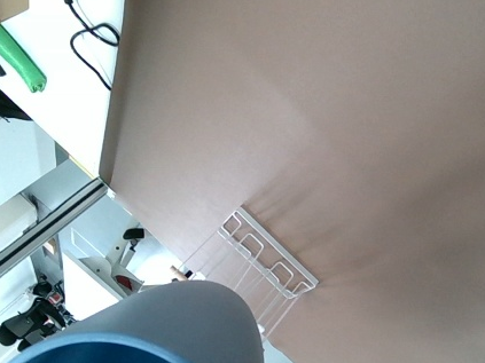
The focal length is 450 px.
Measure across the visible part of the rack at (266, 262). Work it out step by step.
Real size ~ 26.4 cm
Opposite edges: (210, 237), (287, 312)
Apparent size = sqrt((287 - 210)**2 + (312 - 237)**2) = 107 px
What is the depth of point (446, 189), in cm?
57.3
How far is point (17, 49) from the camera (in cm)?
97.6
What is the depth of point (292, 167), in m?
0.725
